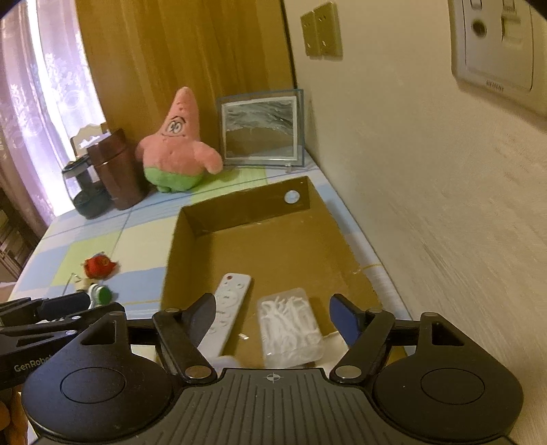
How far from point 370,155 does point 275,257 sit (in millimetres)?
192

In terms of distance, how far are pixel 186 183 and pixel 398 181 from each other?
0.45m

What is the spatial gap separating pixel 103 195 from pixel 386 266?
2.233ft

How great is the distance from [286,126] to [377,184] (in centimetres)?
29.4

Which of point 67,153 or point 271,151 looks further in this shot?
point 67,153

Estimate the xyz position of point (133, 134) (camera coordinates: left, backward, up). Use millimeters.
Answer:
(362, -565, 267)

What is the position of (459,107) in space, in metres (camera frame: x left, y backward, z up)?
(-0.130, -0.124, 0.089)

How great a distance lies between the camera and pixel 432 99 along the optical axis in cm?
15.0

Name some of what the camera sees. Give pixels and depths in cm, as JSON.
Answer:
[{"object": "green-capped bottle", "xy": [100, 294], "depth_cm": 33.6}, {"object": "open cardboard box", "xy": [274, 246], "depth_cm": 38.4}, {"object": "red toy", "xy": [99, 267], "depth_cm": 38.1}, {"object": "white remote", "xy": [231, 301], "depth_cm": 30.3}]

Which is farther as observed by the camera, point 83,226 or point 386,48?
point 83,226

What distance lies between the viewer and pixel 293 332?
0.781 ft

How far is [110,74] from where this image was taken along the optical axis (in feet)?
1.48

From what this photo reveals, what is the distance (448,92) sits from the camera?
0.426 feet

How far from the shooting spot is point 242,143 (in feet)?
1.89

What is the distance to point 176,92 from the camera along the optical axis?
1.605 feet

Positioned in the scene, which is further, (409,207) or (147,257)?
(147,257)

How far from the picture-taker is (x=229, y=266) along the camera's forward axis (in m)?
0.37

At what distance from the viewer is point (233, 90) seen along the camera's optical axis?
0.55 metres
